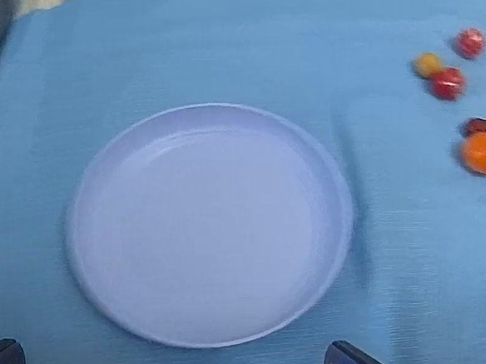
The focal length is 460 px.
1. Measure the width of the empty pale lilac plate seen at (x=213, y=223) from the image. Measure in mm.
about 199 millimetres
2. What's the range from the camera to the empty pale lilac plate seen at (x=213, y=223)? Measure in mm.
about 330 millimetres
